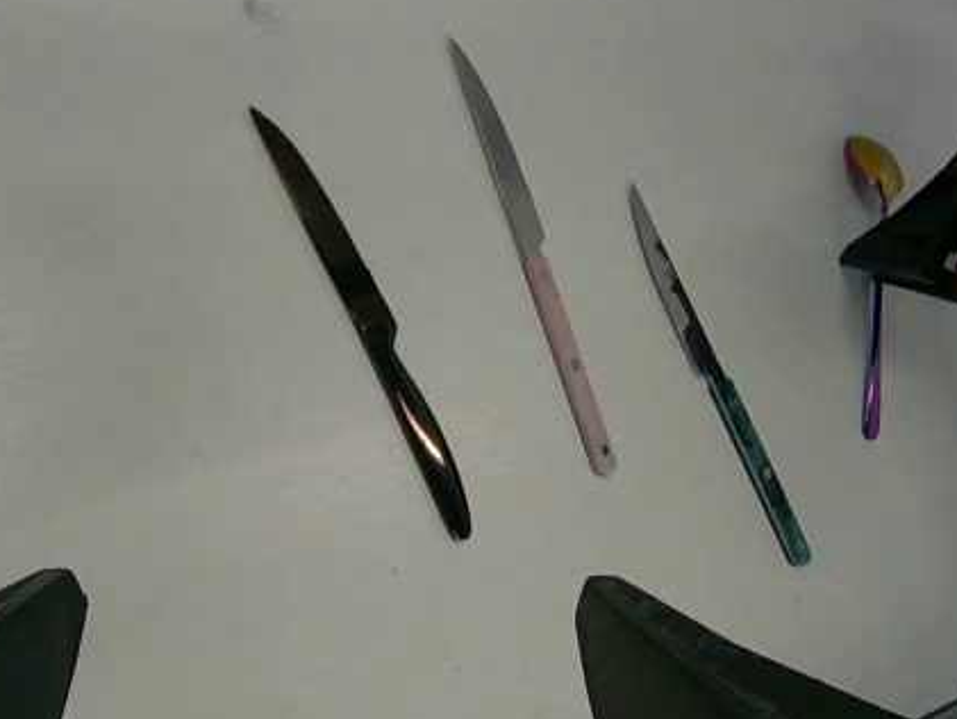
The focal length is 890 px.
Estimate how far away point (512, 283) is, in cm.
44.5
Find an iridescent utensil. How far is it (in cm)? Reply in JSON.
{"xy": [874, 167], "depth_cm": 56.3}
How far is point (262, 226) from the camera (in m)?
0.39
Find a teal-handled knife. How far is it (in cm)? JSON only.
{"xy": [660, 265], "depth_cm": 48.7}
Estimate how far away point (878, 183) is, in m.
0.56
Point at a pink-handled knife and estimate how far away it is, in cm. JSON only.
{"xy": [498, 151], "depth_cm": 45.1}
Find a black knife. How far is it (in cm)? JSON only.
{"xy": [367, 310], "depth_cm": 40.4}
